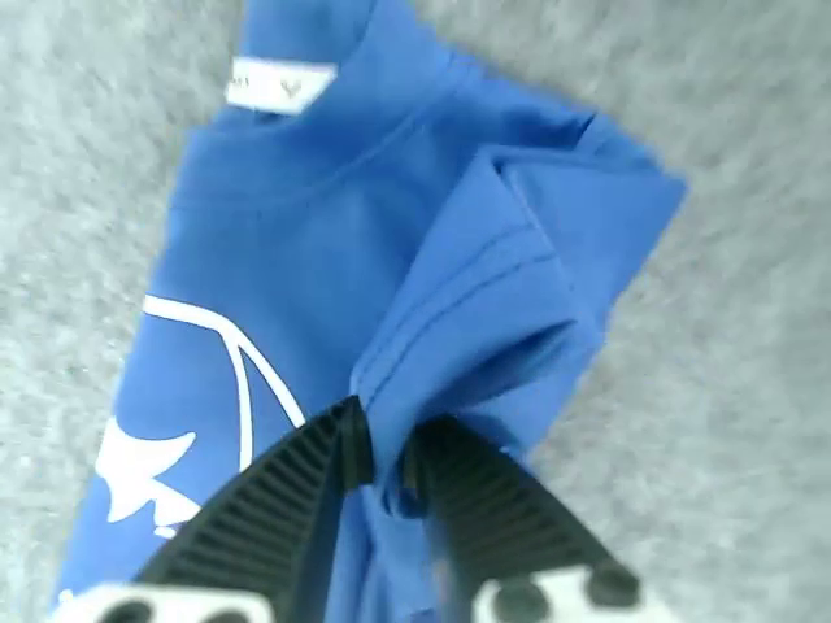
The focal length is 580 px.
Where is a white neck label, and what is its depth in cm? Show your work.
Pixel: (281, 86)
Opposite edges: (277, 113), (282, 62)
Span in the image = √((282 - 277)² + (113 - 62)²) = 51 px
Actual span ≈ 1.3 cm
Depth = focal length · actual span / span in the image = 580 · 1.3 / 51 = 14.8 cm
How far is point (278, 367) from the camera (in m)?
0.158
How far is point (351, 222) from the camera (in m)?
0.148
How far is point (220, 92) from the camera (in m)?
0.174
